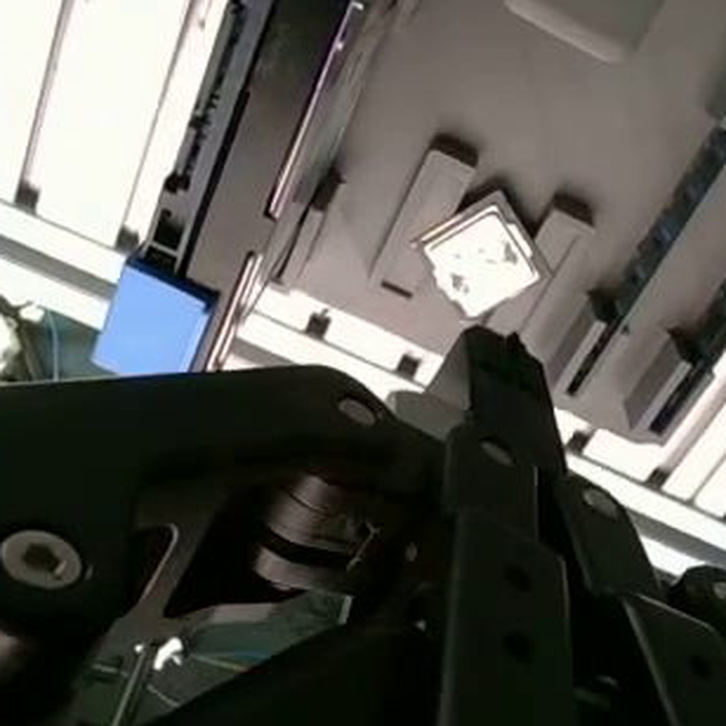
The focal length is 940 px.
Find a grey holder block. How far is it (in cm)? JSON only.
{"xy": [446, 173], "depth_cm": 32.3}
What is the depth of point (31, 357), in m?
1.305
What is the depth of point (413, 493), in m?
0.116
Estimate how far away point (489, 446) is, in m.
0.126
